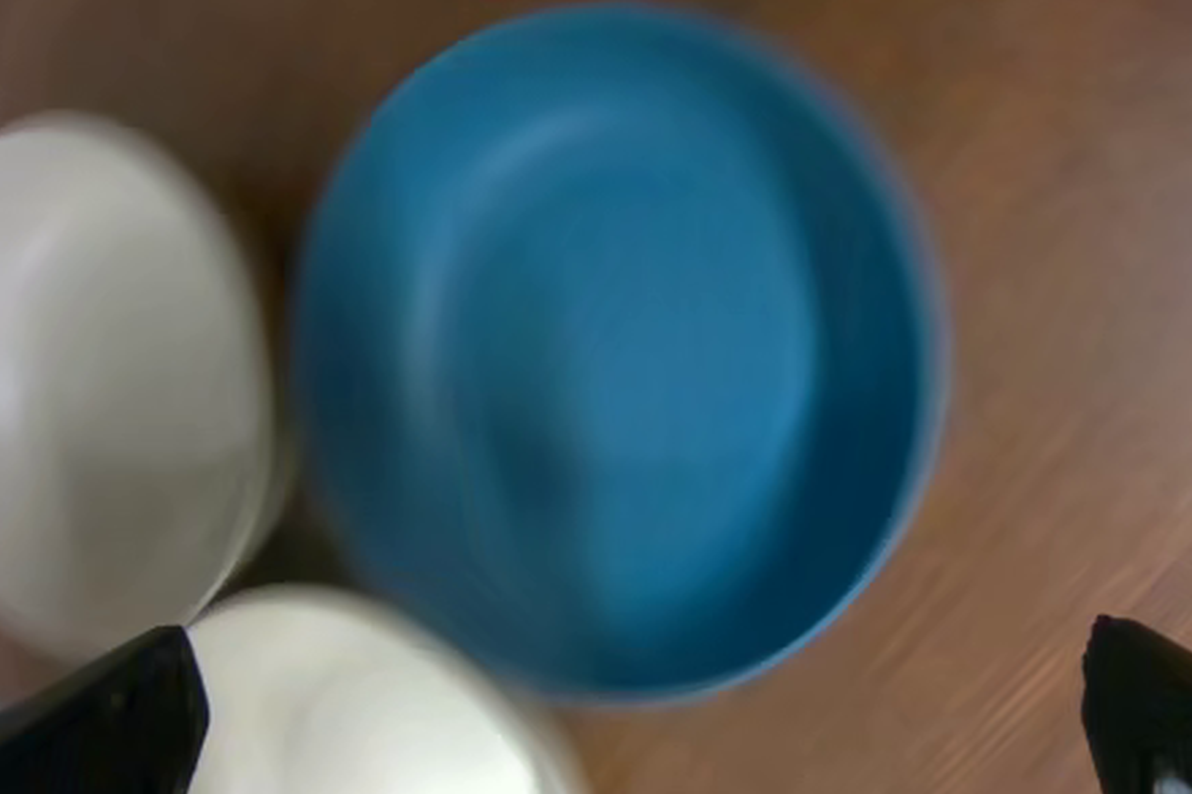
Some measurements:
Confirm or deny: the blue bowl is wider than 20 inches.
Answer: no
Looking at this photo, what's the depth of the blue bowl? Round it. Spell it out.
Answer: twelve inches
